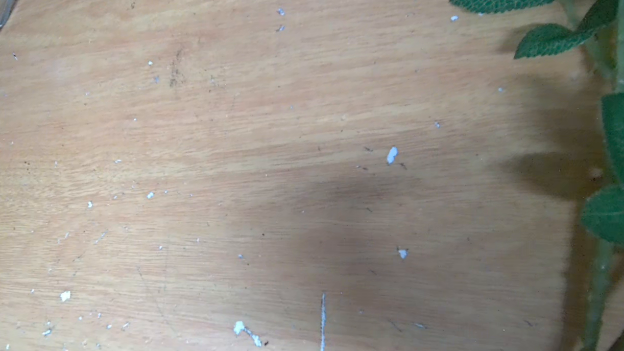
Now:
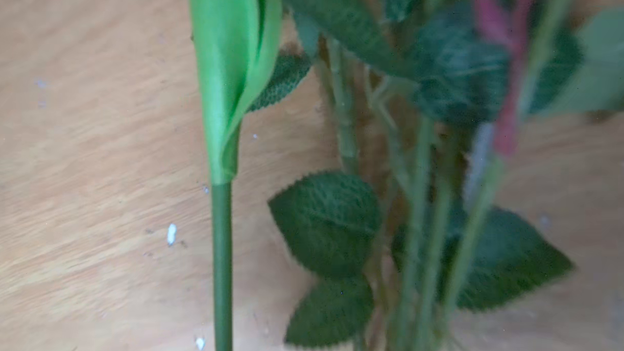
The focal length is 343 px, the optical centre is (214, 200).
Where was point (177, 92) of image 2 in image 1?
[425, 42]
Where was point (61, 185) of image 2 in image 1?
[283, 96]
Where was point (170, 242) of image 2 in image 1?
[389, 161]
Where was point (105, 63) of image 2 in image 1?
[353, 7]
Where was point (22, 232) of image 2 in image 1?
[231, 127]
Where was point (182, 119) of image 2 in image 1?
[425, 64]
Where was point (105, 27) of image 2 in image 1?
out of view
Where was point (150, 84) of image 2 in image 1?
[398, 31]
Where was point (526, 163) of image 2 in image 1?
out of view
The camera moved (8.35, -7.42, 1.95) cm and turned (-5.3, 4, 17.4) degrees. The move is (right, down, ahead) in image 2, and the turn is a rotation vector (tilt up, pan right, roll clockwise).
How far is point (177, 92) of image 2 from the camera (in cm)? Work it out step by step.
Match in image 1: (425, 42)
Lens distortion: small, but non-square pixels can throw off triangulation
Estimated depth ≈ 15.6 cm
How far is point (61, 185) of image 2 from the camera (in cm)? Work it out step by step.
Match in image 1: (283, 96)
Lens distortion: small, but non-square pixels can throw off triangulation
Estimated depth ≈ 17.5 cm
